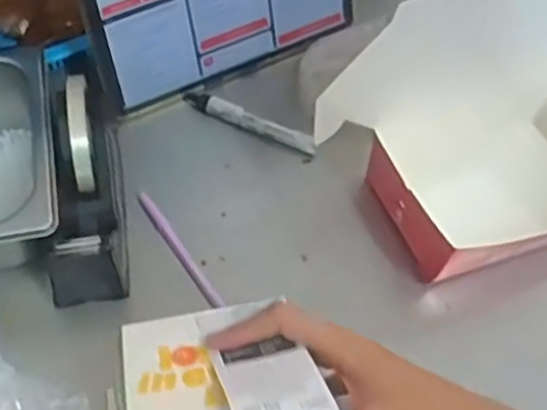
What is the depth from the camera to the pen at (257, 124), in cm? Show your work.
Opposite edges: (185, 94), (315, 148)
Real size parallel to the image plane ~ 12.5 cm
Size in the image = sqrt((315 - 185)**2 + (148 - 94)**2) = 141 px
Focal length ~ 720 px
Distance from the camera = focal length * real size / size in the image = 720 * 12.5 / 141 = 63.8 cm
